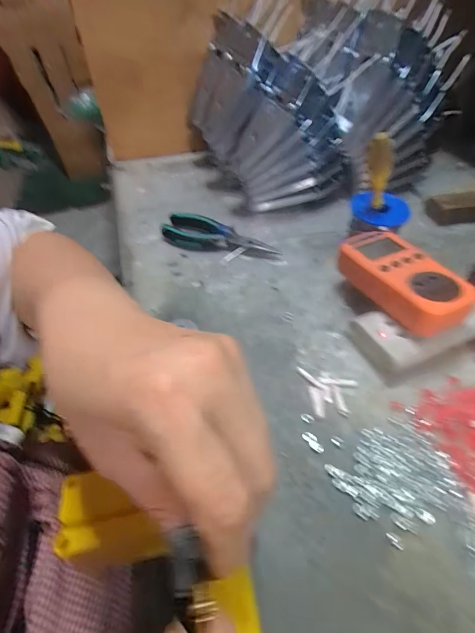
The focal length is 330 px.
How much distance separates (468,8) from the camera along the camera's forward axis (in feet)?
1.326

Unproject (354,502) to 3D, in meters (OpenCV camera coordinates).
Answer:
(0.085, 0.134, 0.239)

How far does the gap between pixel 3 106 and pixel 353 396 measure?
271.0 cm

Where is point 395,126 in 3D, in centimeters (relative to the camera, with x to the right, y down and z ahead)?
(21.2, -25.5, 44.6)

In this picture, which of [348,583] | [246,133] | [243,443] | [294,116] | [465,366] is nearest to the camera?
[243,443]

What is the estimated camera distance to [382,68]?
393 mm

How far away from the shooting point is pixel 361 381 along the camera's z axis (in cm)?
30.5

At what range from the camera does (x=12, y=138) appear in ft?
6.896

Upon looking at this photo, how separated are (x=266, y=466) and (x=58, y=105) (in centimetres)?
211.3

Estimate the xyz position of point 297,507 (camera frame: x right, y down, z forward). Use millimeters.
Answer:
(43, 138, 240)

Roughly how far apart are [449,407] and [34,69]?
204.9 cm

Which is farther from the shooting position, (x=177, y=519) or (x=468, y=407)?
(x=468, y=407)

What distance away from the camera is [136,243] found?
1.424ft

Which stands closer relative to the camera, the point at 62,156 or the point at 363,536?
the point at 363,536

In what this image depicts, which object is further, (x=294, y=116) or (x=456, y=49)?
(x=456, y=49)

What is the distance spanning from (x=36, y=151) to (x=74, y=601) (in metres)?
2.550

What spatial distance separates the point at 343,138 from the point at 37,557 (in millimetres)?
563

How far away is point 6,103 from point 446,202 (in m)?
2.606

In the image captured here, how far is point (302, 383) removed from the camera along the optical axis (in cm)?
30.0

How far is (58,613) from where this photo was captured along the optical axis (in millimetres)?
261

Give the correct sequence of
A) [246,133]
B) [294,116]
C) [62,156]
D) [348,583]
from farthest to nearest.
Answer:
1. [62,156]
2. [246,133]
3. [294,116]
4. [348,583]

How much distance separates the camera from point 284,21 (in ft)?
1.594

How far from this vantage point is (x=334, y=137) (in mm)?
429
